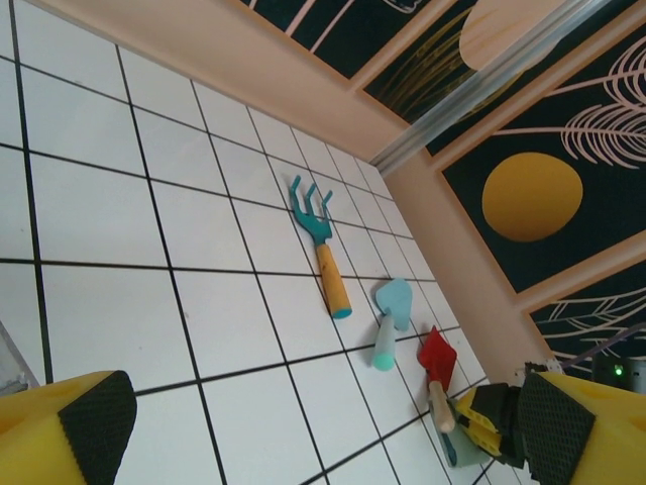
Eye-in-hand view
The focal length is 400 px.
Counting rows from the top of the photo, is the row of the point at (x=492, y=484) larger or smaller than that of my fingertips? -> The row number is larger for the point at (x=492, y=484).
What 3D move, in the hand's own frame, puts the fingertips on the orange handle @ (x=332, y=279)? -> Move the gripper 11 mm right, 186 mm down and 356 mm forward.
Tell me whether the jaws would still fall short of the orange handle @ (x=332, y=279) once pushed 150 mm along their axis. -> yes
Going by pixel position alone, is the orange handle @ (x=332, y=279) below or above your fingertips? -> The orange handle @ (x=332, y=279) appears above the fingertips in the 2D image.
